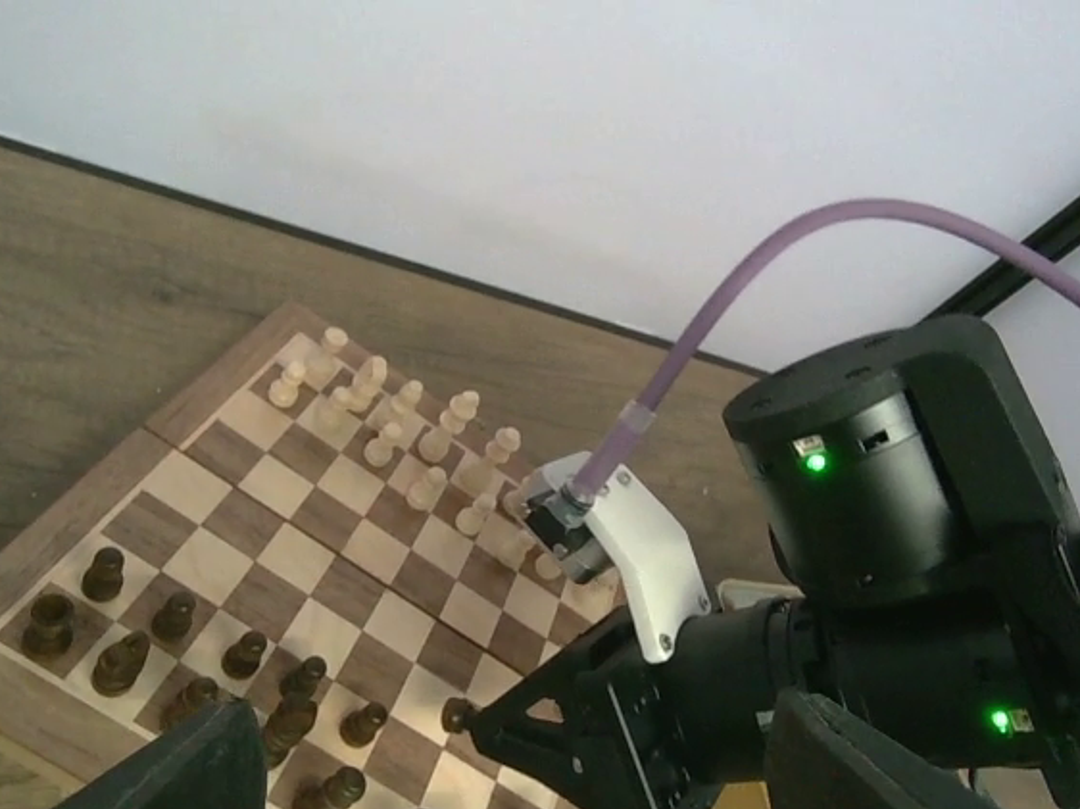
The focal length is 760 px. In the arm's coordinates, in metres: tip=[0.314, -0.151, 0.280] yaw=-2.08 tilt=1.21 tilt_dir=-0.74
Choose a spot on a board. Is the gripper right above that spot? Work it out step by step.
Board: pixel (250, 508)
Spot straight below the gripper: below the picture
Gap right in the picture ≈ -0.012 m
Gap up in the picture ≈ 0.194 m
Picture right, in the arm's axes = (cos(yaw), sin(yaw)) = (cos(-2.08), sin(-2.08)) = (-0.487, -0.873)
Picture up, in the arm's axes = (-sin(yaw), cos(yaw)) = (0.873, -0.487)
Move = gap right × picture right + gap up × picture up = -0.012 × (-0.487, -0.873) + 0.194 × (0.873, -0.487) = (0.175, -0.084) m
Target = tip + move = (0.314, -0.151) + (0.175, -0.084) = (0.489, -0.235) m
Length of the move = √(0.175² + (-0.084)²) = 0.194 m
Lined up (within 0.02 m)? 0.194 ≥ 0.02, so no
